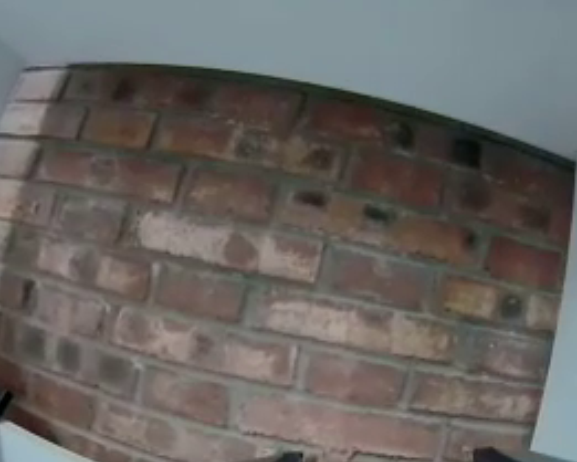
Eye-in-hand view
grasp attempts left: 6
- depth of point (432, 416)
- Around 0.310 meters
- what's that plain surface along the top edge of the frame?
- It's a smooth, pale grey-white surface, possibly a ceiling or panel.
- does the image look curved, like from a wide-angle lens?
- yes, it does
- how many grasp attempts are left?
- 6 attempts
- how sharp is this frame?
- a bit soft and blurry
